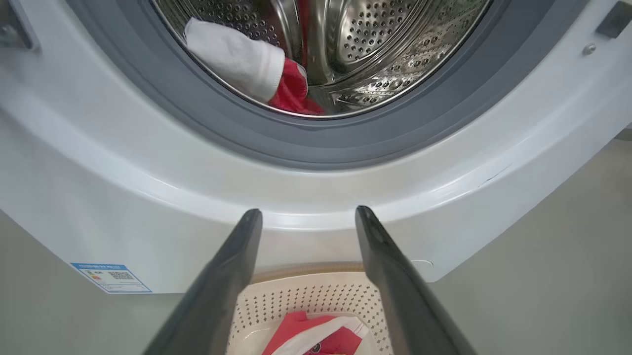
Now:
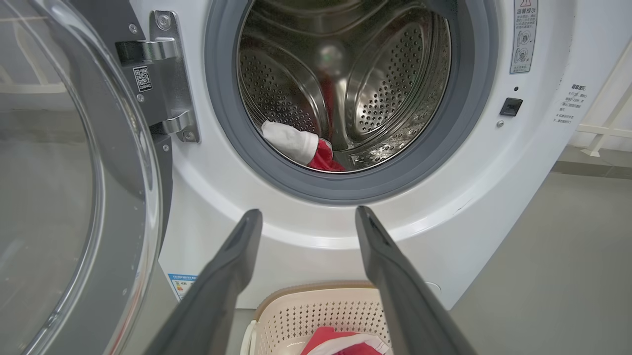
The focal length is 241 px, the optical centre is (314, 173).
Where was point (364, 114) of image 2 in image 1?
[351, 34]
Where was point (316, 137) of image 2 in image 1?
[281, 53]
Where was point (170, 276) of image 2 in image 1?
[75, 265]
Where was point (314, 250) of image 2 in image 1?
[278, 230]
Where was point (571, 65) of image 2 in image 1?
out of view
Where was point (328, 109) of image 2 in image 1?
[302, 26]
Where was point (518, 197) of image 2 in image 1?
[567, 165]
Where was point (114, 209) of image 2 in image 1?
out of view
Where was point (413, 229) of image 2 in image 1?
[417, 204]
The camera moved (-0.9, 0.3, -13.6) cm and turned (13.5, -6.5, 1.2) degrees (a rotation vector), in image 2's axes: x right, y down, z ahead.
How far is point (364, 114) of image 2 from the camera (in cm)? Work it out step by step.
Match in image 1: (351, 34)
Lens distortion: small
With the camera's turn undone = (351, 34) rotated by (-13.5, 6.5, -1.2) degrees = (372, 99)
Disparity in y = 99 - 114 = -15 px
Pixels from centre = 99 - 173 = -74 px
Depth = (focal length · move down - pixels from centre · move ahead) / disparity = (241 · 0.3 - (-74) · (-13.6)) / (-15) = (72.3 - 1006.4) / (-15) = -934.1 / (-15) = 62.3 cm
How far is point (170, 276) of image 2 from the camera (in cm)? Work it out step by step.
Match in image 1: (75, 265)
Lens distortion: too large to triangulate
Depth by eye ≈ 40.6 cm
